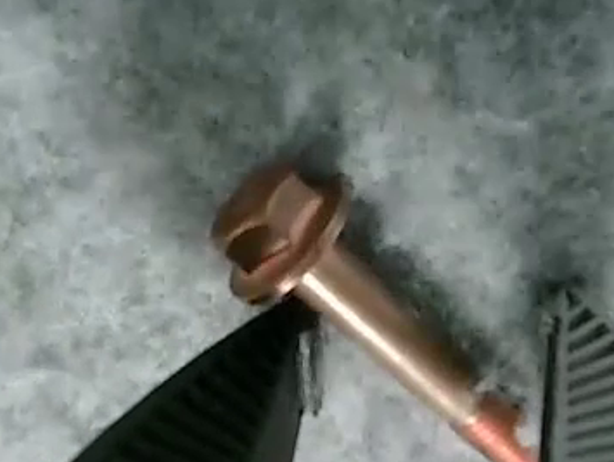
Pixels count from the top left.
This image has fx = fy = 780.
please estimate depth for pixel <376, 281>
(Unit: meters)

0.118 m.

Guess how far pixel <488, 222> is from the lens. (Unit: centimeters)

12.4 cm.

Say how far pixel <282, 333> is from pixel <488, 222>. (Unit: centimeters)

3.7 cm.

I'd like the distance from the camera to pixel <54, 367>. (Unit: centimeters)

13.7 cm.

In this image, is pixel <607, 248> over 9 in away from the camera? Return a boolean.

False

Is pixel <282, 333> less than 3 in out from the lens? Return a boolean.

False

